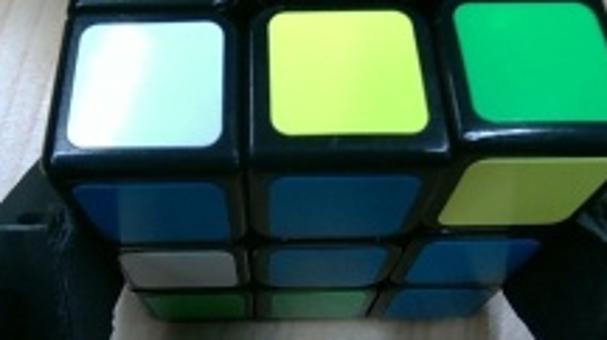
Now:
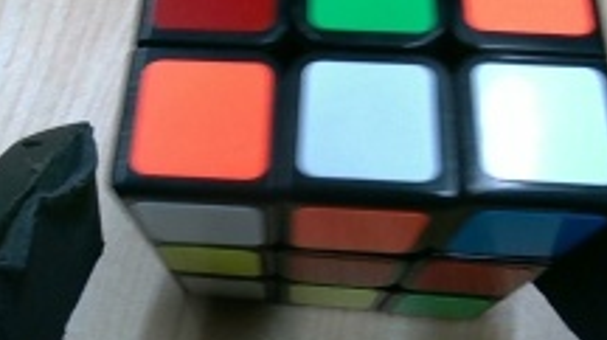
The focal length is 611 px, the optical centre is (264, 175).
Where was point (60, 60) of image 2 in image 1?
hidden
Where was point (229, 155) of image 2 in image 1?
moved
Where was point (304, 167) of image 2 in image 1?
moved
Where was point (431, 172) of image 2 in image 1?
moved
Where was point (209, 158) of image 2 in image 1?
moved
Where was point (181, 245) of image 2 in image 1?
on the gripper
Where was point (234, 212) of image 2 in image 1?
on the gripper
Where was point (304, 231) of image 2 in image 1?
on the gripper
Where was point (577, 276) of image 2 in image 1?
on the gripper
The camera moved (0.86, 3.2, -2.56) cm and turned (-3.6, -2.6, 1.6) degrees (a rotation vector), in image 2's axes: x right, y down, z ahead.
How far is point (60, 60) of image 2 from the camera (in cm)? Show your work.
Match in image 1: hidden, so can't triangulate
Estimated depth ≈ 13.7 cm
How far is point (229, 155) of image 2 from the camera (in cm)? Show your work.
Match in image 1: it moved, so can't triangulate
Estimated depth ≈ 6.1 cm
